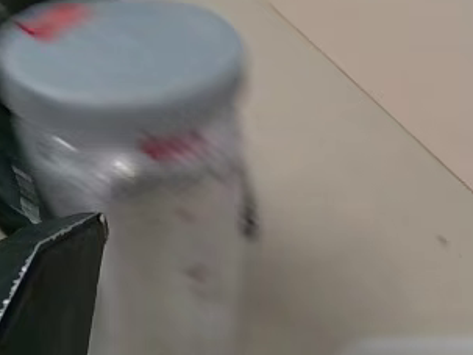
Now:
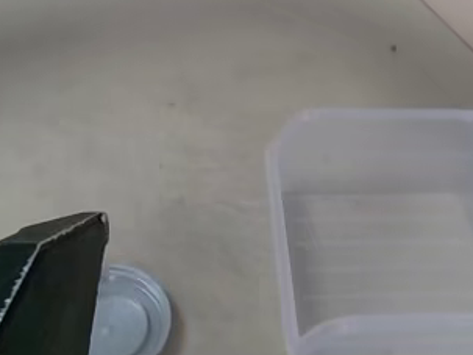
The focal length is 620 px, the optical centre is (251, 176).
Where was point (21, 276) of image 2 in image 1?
on the gripper
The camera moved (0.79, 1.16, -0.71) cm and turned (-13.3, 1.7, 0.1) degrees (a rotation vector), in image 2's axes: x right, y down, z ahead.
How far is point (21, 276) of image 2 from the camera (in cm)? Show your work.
Match in image 1: it moves with the camera, so can't triangulate
Estimated depth ~ 6.9 cm
